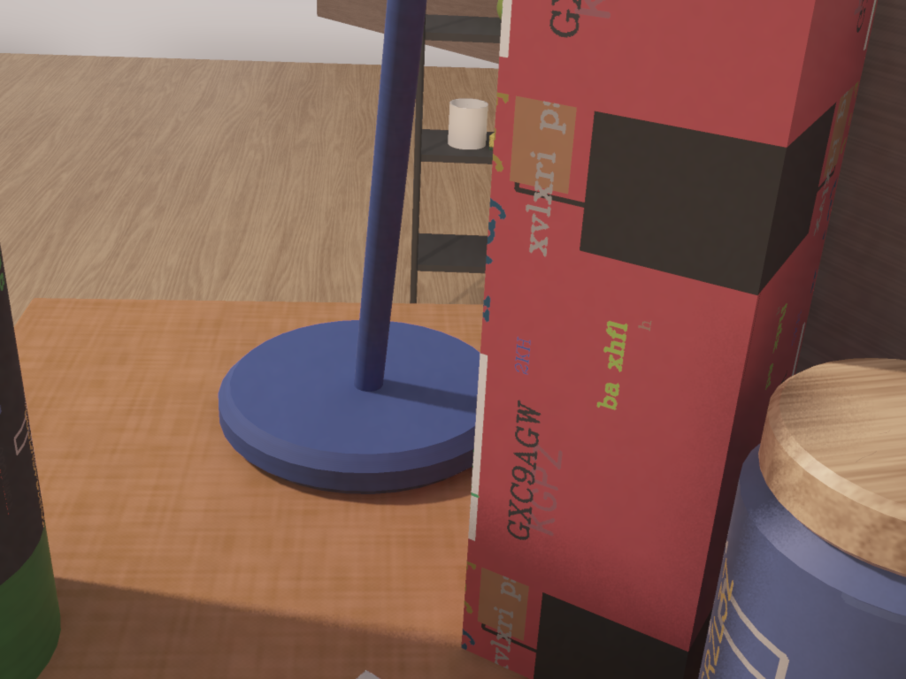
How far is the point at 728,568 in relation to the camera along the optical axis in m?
0.23

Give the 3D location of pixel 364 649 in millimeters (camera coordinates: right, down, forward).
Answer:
(-27, 95, 329)

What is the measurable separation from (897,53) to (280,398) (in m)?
0.26

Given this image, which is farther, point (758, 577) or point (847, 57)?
point (847, 57)

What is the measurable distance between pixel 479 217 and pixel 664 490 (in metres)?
2.79

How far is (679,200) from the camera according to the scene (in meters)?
0.24

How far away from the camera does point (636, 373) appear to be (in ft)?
0.85

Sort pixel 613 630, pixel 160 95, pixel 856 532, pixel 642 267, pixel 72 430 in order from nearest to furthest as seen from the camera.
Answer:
pixel 856 532, pixel 642 267, pixel 613 630, pixel 72 430, pixel 160 95

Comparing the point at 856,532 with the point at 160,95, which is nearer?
the point at 856,532

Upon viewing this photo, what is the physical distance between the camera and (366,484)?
1.288 feet

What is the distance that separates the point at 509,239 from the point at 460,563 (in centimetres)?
14.5

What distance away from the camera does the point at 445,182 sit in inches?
129.58

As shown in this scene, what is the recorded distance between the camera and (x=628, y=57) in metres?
0.23

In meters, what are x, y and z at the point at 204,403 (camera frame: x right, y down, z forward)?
(-0.105, 0.027, 0.453)

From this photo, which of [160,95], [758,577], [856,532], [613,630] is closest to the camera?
[856,532]

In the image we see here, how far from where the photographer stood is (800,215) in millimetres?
256

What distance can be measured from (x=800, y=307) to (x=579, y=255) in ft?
0.25

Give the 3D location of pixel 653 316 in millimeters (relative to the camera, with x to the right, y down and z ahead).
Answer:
(47, -6, 252)

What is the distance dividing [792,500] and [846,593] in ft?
0.07

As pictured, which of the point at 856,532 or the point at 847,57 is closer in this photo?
the point at 856,532

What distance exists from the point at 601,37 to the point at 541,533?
135mm

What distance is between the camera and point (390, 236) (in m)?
0.38

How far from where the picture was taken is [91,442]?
423 mm
